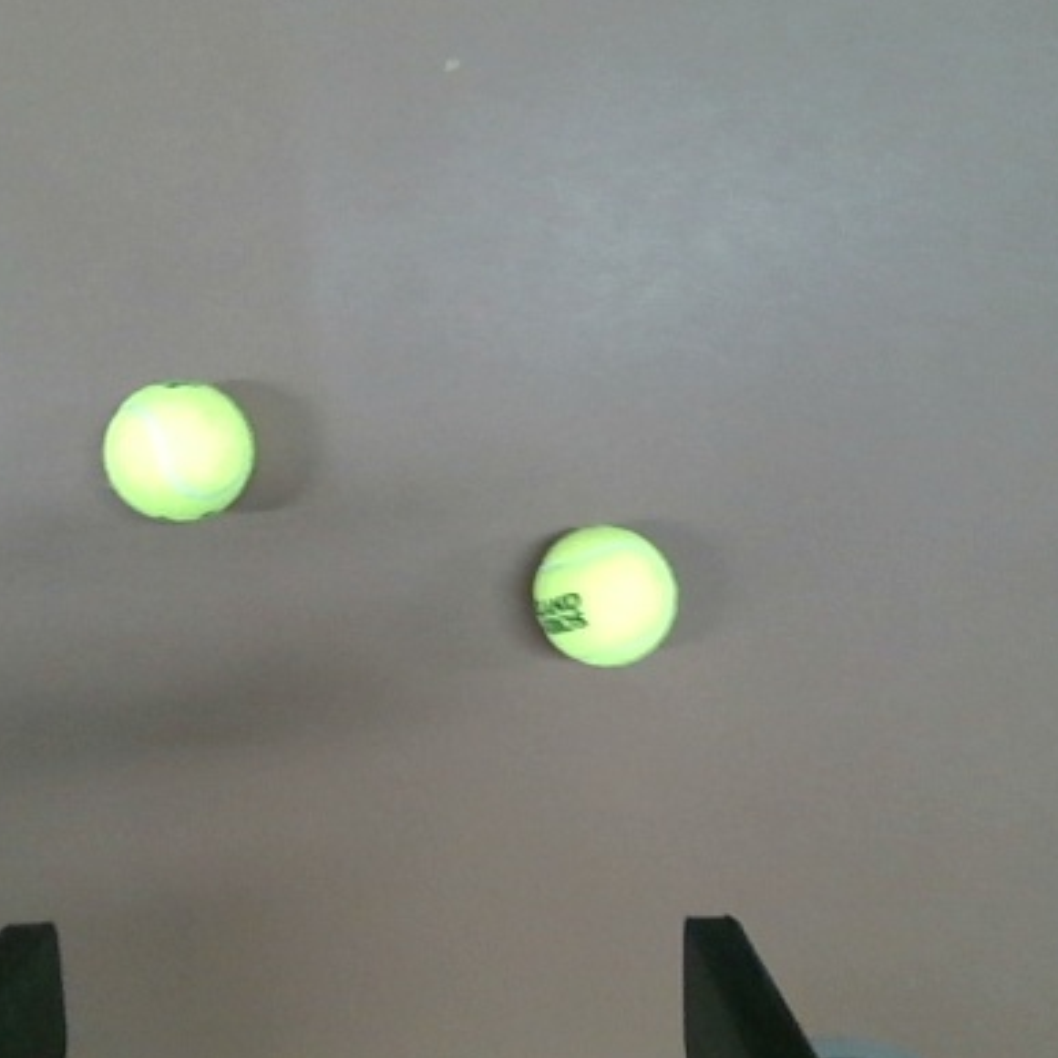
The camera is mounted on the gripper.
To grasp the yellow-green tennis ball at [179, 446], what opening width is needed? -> 2.6 in
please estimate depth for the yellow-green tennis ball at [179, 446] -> 18.7 in
